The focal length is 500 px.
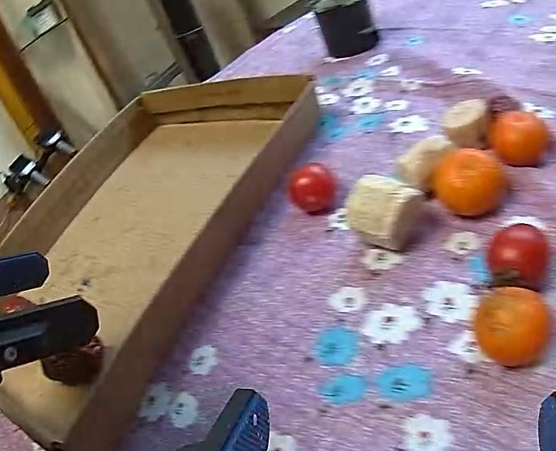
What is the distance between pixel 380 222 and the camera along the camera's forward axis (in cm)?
24.0

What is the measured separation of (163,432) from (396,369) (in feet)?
0.394

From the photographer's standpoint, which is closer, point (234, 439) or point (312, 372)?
point (234, 439)

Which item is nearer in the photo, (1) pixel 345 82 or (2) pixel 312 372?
(2) pixel 312 372

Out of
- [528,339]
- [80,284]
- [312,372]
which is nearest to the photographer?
[528,339]

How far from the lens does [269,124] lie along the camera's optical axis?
0.407 m

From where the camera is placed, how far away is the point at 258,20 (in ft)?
7.260

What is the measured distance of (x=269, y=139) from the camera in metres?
0.320

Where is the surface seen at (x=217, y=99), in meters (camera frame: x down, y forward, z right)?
(-0.110, 0.429, -0.056)

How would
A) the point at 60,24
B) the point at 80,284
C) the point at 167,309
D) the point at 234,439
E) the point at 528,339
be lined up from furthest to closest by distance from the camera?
the point at 60,24 → the point at 80,284 → the point at 167,309 → the point at 528,339 → the point at 234,439

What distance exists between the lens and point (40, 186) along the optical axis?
180.0 cm

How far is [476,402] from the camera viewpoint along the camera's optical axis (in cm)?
17.5

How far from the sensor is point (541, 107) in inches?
11.07

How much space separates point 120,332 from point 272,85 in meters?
0.219

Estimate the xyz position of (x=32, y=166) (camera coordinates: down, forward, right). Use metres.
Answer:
(-0.239, 1.776, -0.971)

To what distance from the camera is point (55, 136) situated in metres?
1.916

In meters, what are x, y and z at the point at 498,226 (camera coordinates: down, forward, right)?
(0.000, 0.236, 0.111)

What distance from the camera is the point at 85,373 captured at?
26.9 cm

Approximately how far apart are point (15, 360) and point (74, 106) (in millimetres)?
2181

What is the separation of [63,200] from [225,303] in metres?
0.226

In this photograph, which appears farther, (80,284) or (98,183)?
(98,183)

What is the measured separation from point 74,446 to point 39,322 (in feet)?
0.290
